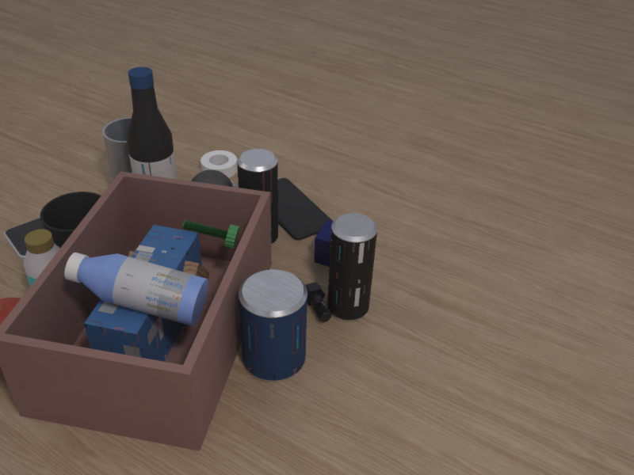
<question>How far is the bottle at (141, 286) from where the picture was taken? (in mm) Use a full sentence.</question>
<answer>Relative to the camera, the bottle at (141, 286) sits at a depth of 690 mm.</answer>
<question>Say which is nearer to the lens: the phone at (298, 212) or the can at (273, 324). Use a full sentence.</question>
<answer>Depth-wise, of the phone at (298, 212) and the can at (273, 324), the nearer is the can.</answer>
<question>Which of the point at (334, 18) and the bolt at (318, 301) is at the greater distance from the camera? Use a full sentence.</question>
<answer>Comparing how far the point at (334, 18) and the bolt at (318, 301) are from the camera, the farther is the point at (334, 18).</answer>
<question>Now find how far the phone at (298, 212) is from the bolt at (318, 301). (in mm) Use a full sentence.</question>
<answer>The estimated distance from the phone at (298, 212) to the bolt at (318, 301) is 202 mm.</answer>
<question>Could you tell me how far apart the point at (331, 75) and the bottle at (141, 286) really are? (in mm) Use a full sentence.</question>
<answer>The Euclidean distance from the point at (331, 75) to the bottle at (141, 286) measures 827 mm.</answer>
